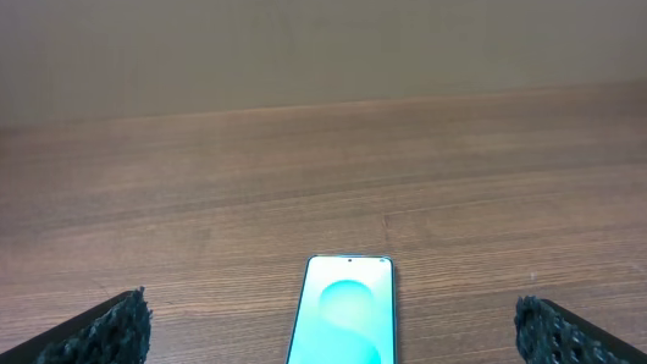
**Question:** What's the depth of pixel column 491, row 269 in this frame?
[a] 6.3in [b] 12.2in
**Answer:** [b] 12.2in

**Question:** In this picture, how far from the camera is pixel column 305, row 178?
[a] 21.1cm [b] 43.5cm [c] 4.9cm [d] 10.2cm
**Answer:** [b] 43.5cm

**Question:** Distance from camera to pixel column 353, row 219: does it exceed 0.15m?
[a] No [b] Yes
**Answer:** [b] Yes

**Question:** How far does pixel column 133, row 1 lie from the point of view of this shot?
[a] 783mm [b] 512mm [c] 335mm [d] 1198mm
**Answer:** [b] 512mm

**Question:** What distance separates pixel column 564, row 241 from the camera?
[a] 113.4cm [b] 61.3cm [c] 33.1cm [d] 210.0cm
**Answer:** [c] 33.1cm

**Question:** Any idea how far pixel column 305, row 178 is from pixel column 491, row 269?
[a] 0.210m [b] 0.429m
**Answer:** [a] 0.210m

